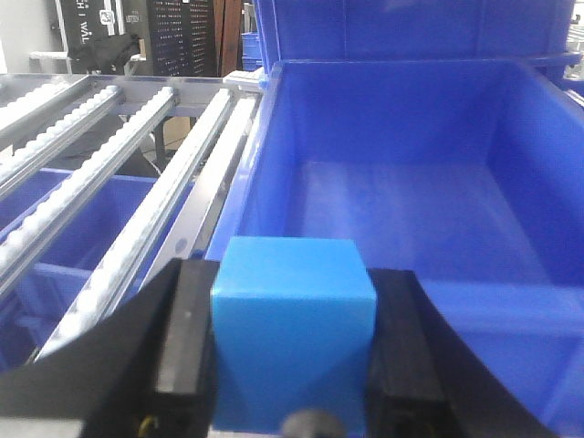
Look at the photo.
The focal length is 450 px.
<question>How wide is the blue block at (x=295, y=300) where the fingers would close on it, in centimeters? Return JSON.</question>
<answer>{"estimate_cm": 3.2}</answer>
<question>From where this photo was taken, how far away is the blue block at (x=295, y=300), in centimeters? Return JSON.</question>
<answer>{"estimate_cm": 8.8}</answer>
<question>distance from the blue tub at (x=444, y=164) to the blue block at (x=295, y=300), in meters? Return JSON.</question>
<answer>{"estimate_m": 0.675}</answer>
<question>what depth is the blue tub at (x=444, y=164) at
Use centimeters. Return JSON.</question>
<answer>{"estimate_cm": 70.9}</answer>
